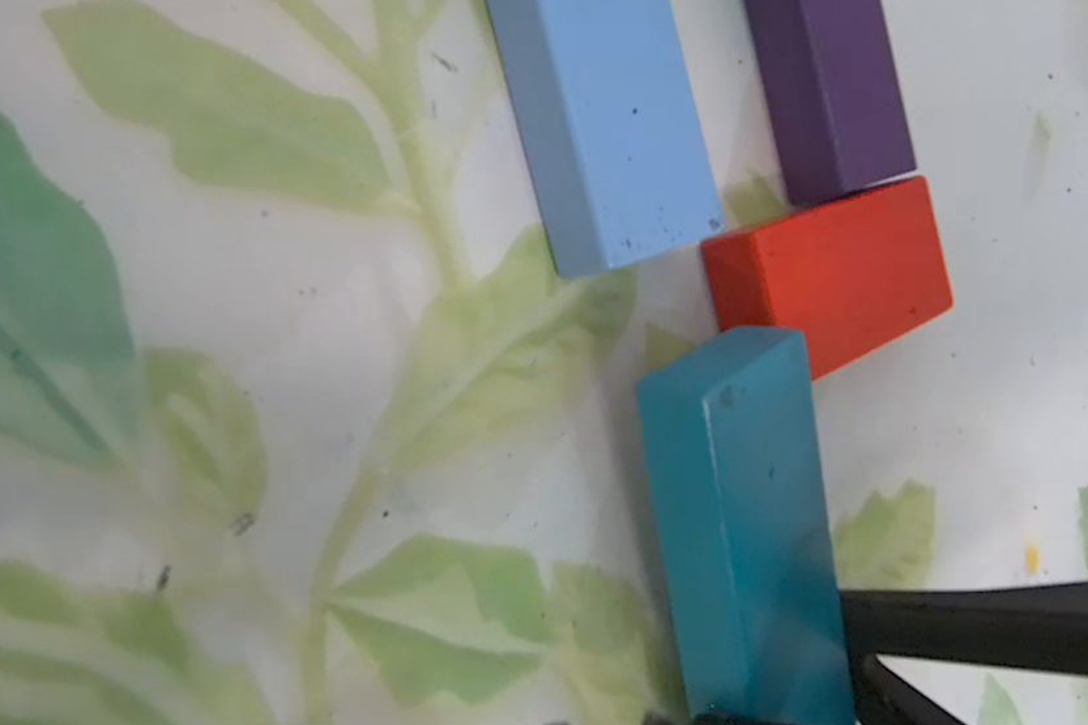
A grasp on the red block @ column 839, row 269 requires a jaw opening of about 3.0cm.
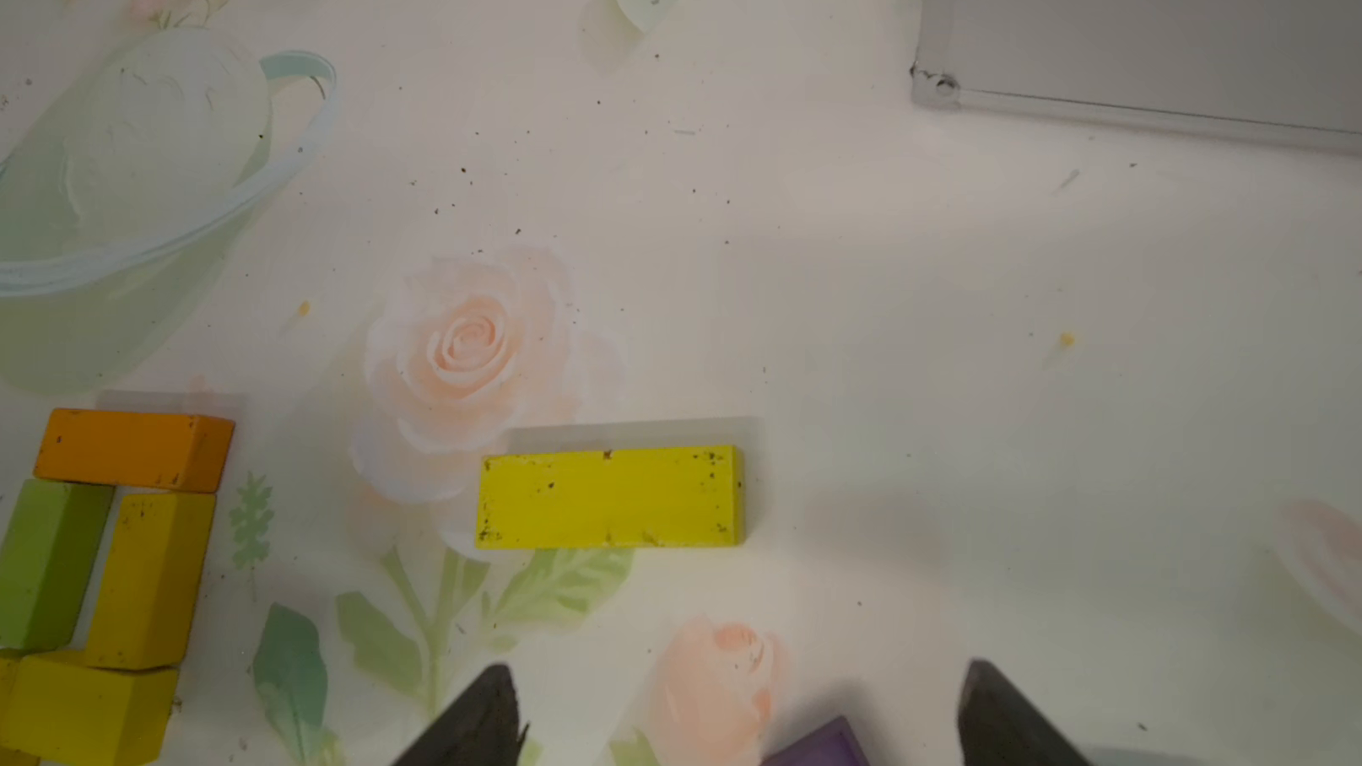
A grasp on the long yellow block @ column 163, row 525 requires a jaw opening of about 3.5cm.
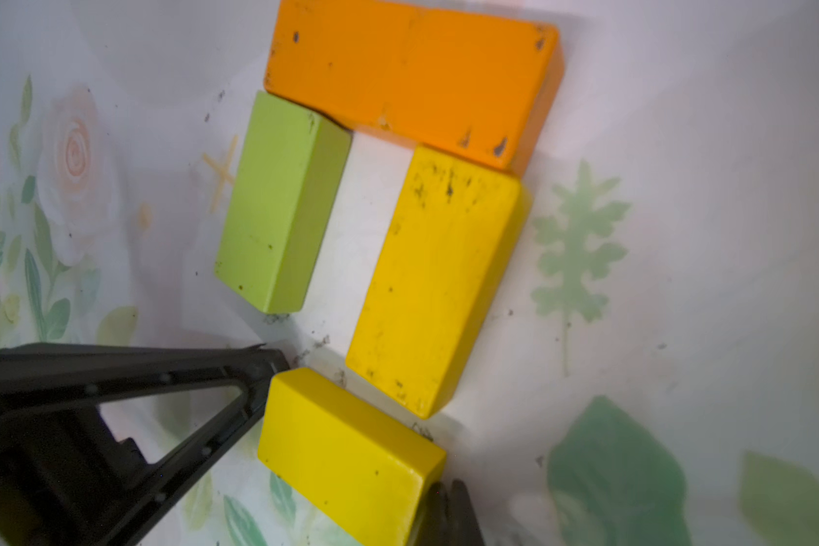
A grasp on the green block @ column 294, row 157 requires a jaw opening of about 3.3cm.
